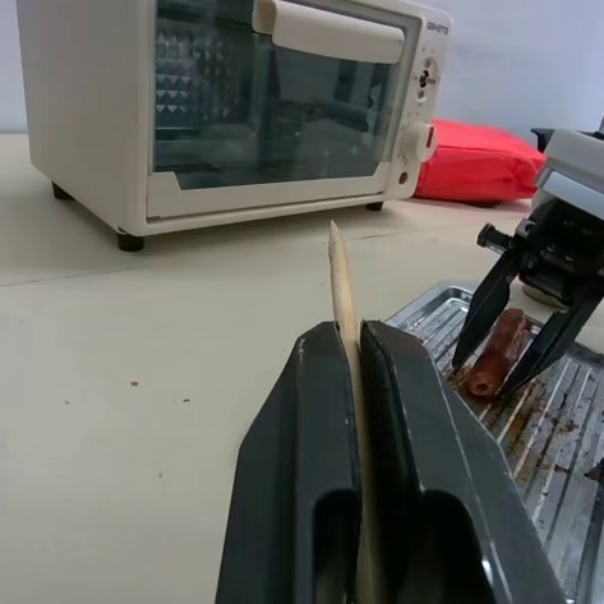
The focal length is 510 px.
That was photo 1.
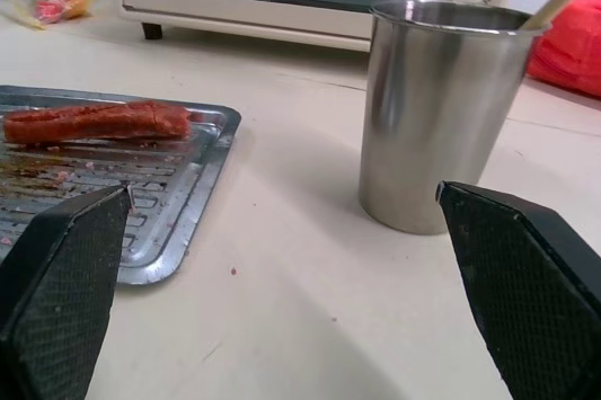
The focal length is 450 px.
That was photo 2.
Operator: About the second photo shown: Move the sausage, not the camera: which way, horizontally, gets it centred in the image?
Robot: Right
